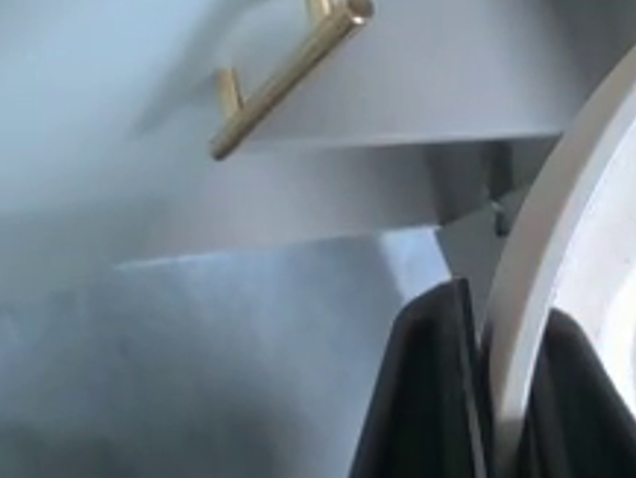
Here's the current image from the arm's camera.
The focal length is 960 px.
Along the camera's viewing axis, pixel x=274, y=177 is 0.91 metres out.
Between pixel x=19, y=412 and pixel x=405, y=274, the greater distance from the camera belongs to pixel x=405, y=274.
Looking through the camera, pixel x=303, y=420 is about 1.02 metres away.
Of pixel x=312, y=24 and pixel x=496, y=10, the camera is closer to pixel x=312, y=24.
